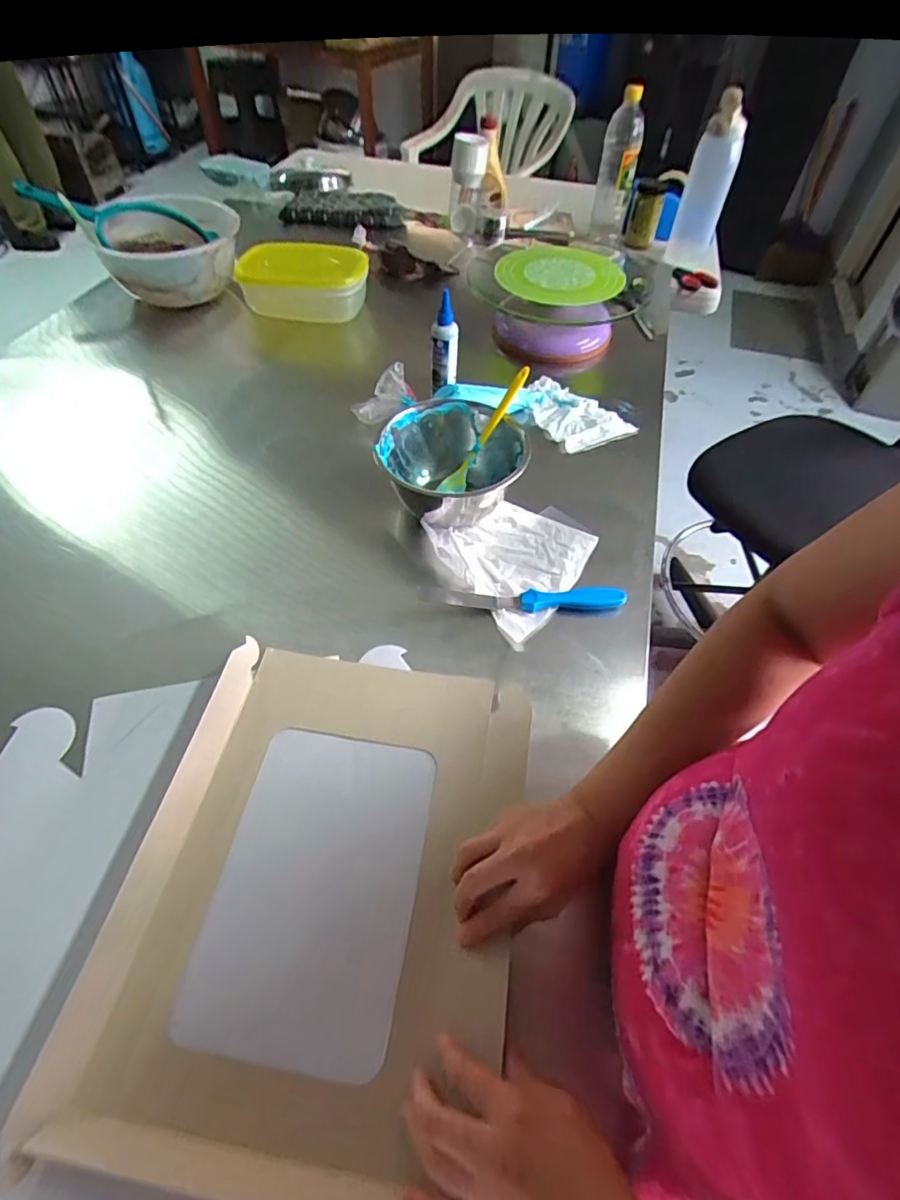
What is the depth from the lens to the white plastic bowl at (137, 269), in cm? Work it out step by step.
Opposite edges: (71, 216), (238, 217)
Physical size across the view ≈ 29.2 cm
Size in pixels = √((238 - 71)² + (217 - 216)²) = 167 px
Focal length ≈ 540 px
Distance from the camera = focal length · physical size / size in pixels = 540 · 29.2 / 167 = 94.4 cm
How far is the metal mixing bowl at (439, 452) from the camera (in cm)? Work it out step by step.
Opposite edges: (373, 455), (530, 455)
Physical size across the view ≈ 18.9 cm
Size in pixels = 530 - 373 = 157 px
Distance from the camera = focal length · physical size / size in pixels = 540 · 18.9 / 157 = 65.0 cm
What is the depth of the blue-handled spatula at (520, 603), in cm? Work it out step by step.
Opposite edges: (421, 598), (627, 598)
Physical size across the view ≈ 22.1 cm
Size in pixels = 627 - 421 = 206 px
Distance from the camera = focal length · physical size / size in pixels = 540 · 22.1 / 206 = 57.9 cm
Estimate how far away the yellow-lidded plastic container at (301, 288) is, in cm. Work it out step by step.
Opposite edges: (233, 274), (366, 289)
Physical size across the view ≈ 23.7 cm
Size in pixels = √((366 - 233)² + (289 - 274)²) = 134 px
Distance from the camera = focal length · physical size / size in pixels = 540 · 23.7 / 134 = 95.5 cm
